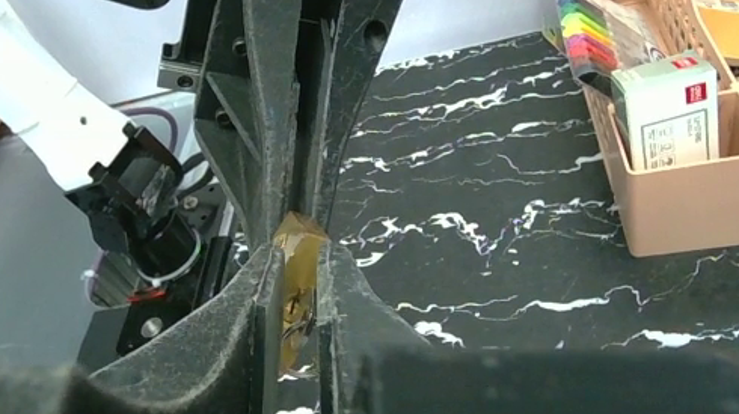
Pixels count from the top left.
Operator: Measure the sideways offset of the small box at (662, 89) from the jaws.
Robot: 21.6 cm to the right, approximately.
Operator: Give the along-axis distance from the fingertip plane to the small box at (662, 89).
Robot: 21.8 cm from the fingertips.
